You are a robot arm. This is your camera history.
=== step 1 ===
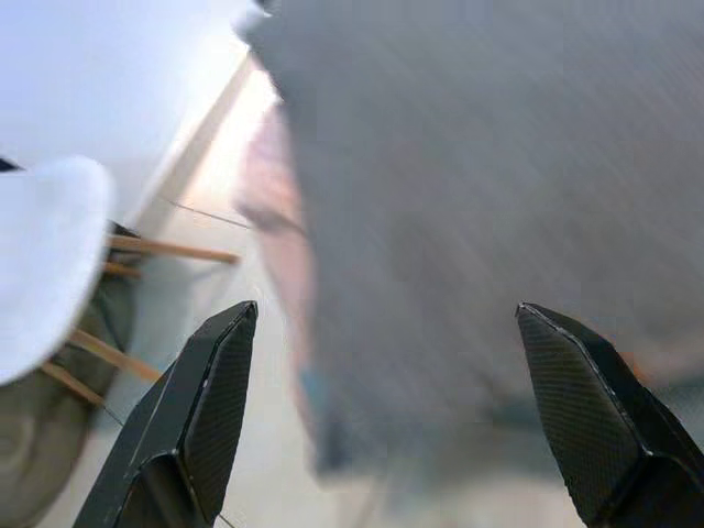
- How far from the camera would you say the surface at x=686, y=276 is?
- about 14.8cm
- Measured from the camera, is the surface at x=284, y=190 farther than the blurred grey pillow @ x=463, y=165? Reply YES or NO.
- YES
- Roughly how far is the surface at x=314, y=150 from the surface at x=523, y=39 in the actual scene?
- about 11.7cm
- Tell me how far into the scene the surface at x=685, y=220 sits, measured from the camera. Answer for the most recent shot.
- about 14.8cm
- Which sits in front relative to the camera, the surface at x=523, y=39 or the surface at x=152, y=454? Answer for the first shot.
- the surface at x=152, y=454
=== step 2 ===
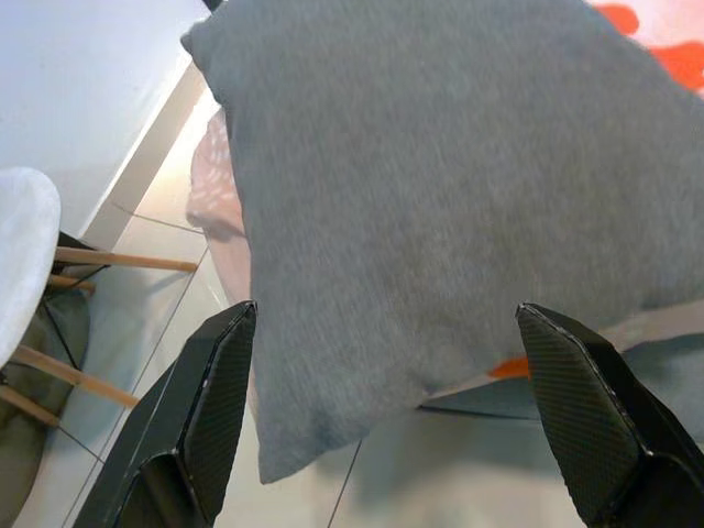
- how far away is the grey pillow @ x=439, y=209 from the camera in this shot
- about 18.5cm
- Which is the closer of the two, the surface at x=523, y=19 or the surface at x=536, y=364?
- the surface at x=536, y=364
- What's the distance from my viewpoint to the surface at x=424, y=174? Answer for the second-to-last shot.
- about 19.6cm
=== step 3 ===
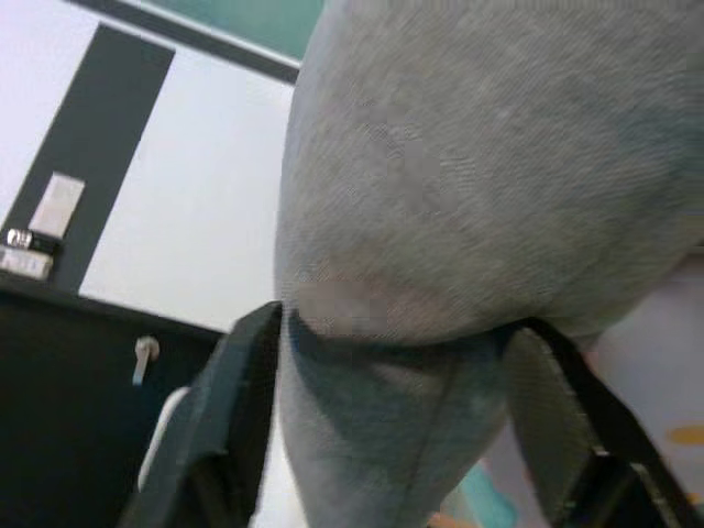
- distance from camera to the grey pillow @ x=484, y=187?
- about 7.2cm
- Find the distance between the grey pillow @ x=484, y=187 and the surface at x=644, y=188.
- about 2.4cm
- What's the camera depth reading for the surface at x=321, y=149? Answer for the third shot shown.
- about 8.8cm
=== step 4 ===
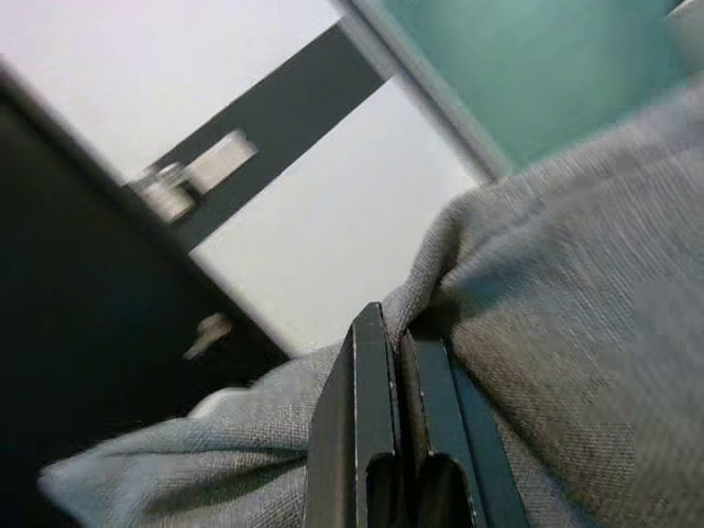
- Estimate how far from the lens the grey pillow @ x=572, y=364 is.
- about 7.9cm
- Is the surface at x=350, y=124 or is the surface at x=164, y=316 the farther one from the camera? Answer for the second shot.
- the surface at x=164, y=316
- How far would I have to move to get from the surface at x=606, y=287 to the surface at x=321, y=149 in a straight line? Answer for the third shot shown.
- about 6.2cm
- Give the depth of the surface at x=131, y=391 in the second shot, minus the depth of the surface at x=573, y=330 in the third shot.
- 96.5cm
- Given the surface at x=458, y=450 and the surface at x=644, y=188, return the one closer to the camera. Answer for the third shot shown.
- the surface at x=644, y=188
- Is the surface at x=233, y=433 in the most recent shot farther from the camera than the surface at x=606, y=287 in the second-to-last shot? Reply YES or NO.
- YES
